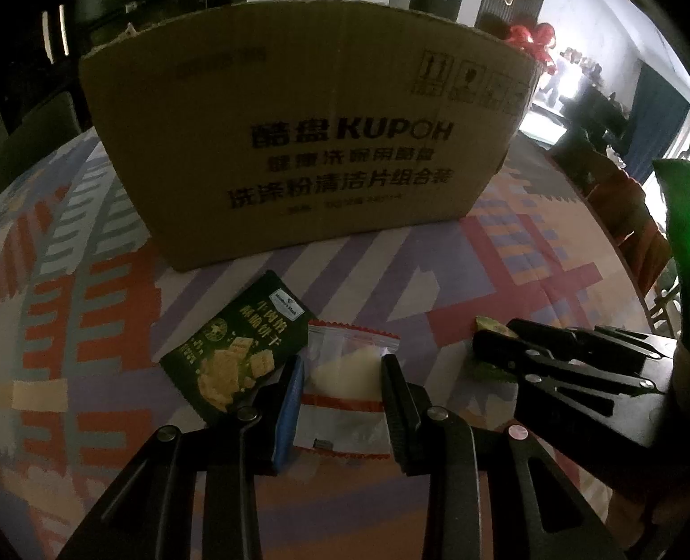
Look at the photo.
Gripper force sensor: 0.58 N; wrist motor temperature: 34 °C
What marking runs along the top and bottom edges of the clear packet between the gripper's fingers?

It has red bands along its edges.

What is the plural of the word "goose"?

Geese

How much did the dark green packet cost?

The photo doesn't show a price, so I can't tell what it cost.

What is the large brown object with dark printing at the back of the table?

A cardboard box

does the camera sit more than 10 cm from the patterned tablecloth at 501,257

Yes

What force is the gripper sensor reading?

0.58 N

